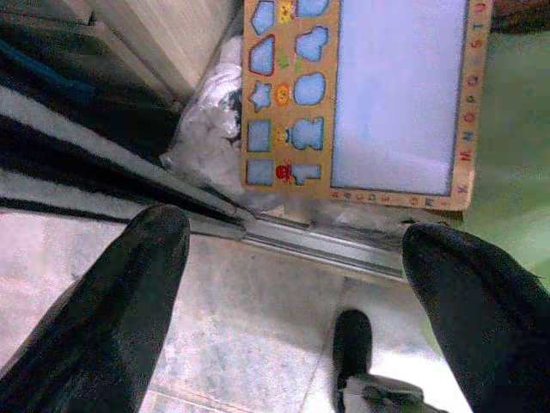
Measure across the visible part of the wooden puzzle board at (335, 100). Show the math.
Real size ≈ 16.7 cm
Opposite edges: (241, 97), (479, 106)
Size in pixels = sqrt((479 - 241)^2 + (106 - 97)^2) = 238 px
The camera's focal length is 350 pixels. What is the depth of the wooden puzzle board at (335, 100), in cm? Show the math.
Depth = focal length * real size / size in pixels = 350 * 16.7 / 238 = 24.6 cm
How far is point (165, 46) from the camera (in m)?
0.255
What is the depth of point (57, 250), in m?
0.703
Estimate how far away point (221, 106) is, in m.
0.302
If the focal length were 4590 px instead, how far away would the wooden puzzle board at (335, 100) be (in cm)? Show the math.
Depth = focal length * real size / size in pixels = 4590 * 16.7 / 238 = 322.1 cm
